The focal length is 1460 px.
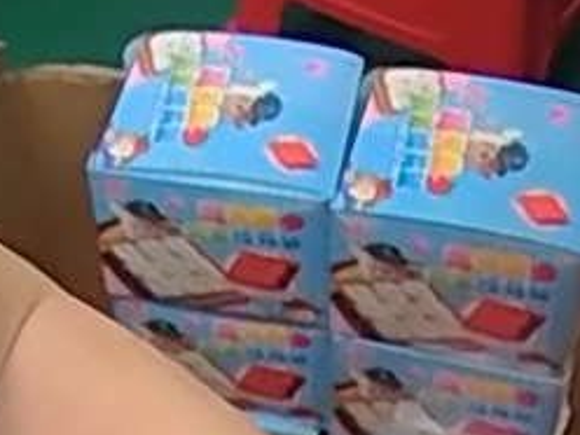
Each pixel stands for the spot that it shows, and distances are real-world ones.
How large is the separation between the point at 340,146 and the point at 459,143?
78 mm

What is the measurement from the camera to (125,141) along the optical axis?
97.2cm

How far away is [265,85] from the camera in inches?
39.05

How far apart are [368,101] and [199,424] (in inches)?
25.77

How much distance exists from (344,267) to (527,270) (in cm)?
12.3

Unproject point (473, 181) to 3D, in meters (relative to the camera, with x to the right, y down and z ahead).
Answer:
(0.119, -0.024, 0.948)

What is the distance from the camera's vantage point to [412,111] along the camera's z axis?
985 mm

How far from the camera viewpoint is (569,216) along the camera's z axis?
0.919m

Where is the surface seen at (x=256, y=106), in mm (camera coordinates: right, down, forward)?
(-23, -75, 988)

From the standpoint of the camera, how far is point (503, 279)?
3.075 feet

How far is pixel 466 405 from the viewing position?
1.048 meters

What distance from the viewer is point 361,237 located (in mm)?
946

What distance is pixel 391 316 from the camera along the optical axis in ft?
3.269

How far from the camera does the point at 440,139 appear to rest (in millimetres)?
964

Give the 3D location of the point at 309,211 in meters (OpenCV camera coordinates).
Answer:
(0.013, -0.004, 0.947)

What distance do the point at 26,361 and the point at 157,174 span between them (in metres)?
0.605
